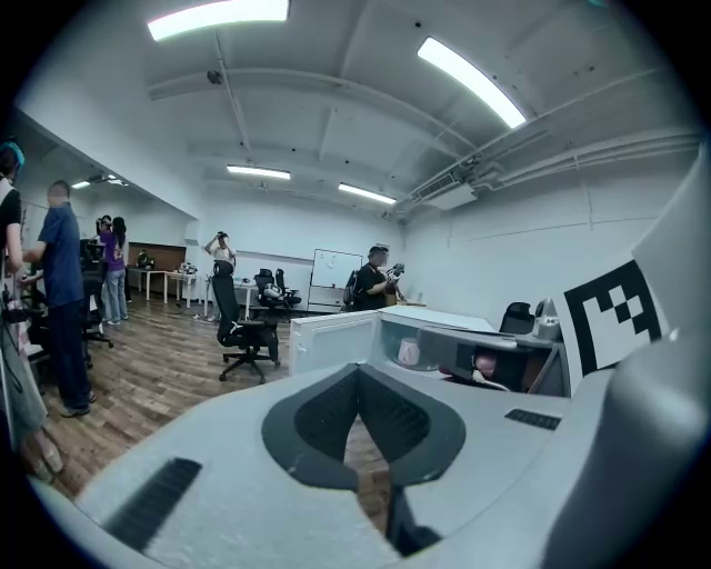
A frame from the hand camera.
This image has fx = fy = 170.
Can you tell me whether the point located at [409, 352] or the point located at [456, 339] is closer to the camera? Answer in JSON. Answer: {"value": "point located at [456, 339]"}
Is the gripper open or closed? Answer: The gripper's fingers are slightly open, with their far ends close together.
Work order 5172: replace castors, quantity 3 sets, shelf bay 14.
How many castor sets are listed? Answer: 3 sets
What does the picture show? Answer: A fisheye view from a gripper shows a white-walled room with several people, desks, black office chairs and long ceiling lights.
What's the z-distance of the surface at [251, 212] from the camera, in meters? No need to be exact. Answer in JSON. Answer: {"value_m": 3.6}
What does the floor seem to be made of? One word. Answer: Wood
